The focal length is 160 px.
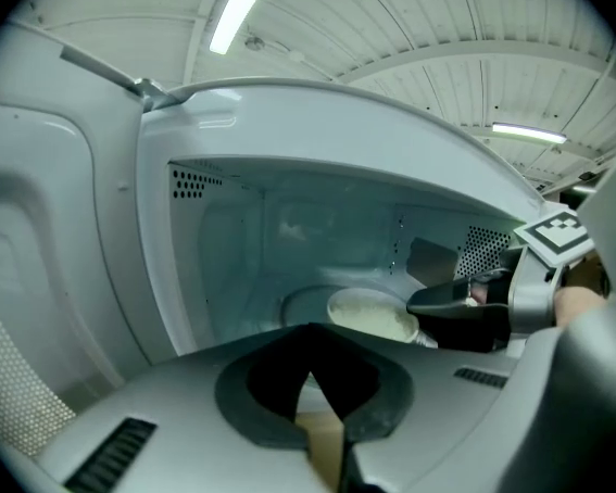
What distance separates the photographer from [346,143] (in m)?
0.06

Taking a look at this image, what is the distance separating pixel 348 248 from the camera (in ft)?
1.18

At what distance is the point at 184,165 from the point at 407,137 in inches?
4.44

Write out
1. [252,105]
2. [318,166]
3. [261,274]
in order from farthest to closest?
[261,274], [318,166], [252,105]

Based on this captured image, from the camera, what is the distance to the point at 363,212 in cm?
33.9

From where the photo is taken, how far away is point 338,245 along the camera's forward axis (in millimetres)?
357

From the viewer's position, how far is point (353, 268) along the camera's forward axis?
37.2 cm

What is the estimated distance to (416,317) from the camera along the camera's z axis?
14.7 cm

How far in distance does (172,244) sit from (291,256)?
280 millimetres

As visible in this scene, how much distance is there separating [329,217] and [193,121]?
0.984 ft

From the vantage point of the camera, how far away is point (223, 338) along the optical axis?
0.14 m

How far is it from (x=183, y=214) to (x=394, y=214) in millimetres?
376

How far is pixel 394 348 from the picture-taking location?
0.213 ft

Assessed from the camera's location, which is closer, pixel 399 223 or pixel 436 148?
pixel 436 148

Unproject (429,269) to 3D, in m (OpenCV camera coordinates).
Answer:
(0.199, 0.039, 0.232)

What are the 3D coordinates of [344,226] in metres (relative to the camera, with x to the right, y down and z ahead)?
(0.079, -0.043, 0.346)

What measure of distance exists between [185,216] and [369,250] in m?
0.36

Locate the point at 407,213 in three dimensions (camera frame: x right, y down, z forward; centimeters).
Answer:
(20.4, -6.7, 30.2)

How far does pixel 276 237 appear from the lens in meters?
0.33

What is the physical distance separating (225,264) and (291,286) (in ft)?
0.52

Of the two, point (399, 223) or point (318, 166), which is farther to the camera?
point (399, 223)

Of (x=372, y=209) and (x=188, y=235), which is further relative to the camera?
(x=372, y=209)

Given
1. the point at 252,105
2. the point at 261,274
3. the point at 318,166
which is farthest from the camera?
the point at 261,274
